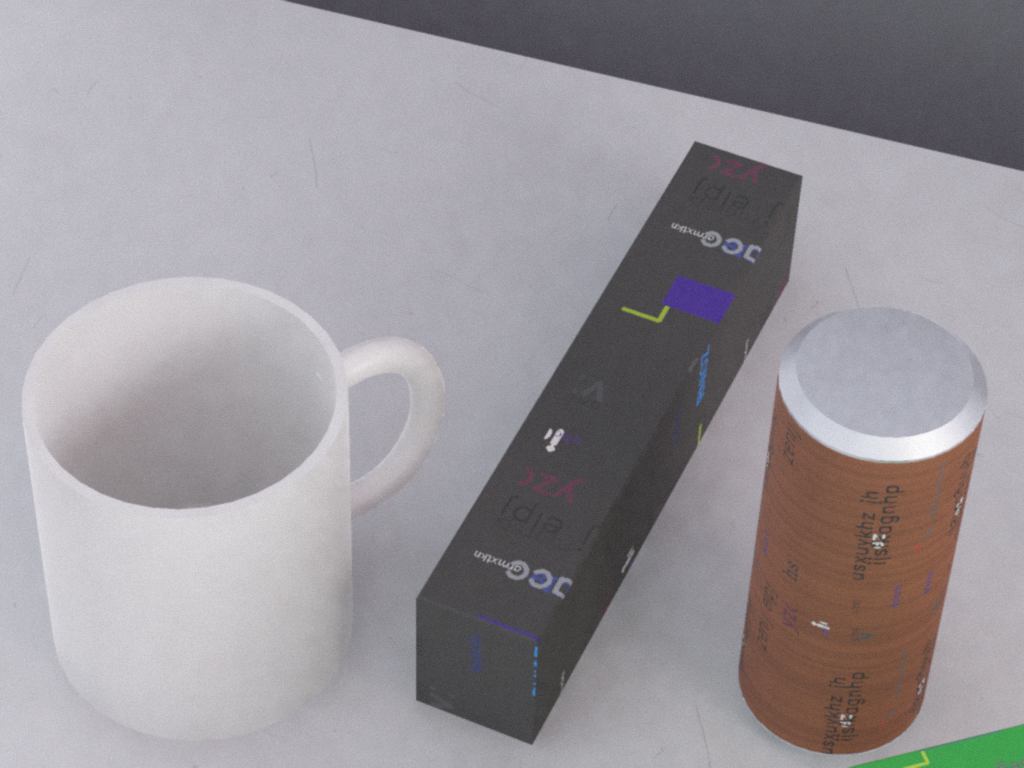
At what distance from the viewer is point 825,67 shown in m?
1.063

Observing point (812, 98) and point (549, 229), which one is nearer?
point (549, 229)

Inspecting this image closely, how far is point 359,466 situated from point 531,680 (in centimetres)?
11.8

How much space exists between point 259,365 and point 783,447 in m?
0.162

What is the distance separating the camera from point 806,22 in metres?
1.052

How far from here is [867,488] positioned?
759 millimetres

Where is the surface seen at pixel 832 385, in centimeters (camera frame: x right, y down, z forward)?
(8.1, 0.0, 76.2)

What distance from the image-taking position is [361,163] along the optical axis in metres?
1.005

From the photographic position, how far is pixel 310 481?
79.0 centimetres

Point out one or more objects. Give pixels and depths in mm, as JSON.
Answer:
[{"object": "mug", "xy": [204, 436], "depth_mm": 877}, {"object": "box", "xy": [605, 445], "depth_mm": 860}]

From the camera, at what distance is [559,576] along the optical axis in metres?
0.828

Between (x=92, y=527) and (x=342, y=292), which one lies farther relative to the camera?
(x=342, y=292)

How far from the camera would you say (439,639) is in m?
0.831

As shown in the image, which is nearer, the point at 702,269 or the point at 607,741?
the point at 607,741

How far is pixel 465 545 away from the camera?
2.737 ft

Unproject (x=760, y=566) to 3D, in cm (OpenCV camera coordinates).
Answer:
(6.7, 4.9, 81.3)

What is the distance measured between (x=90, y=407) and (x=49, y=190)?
0.165 metres
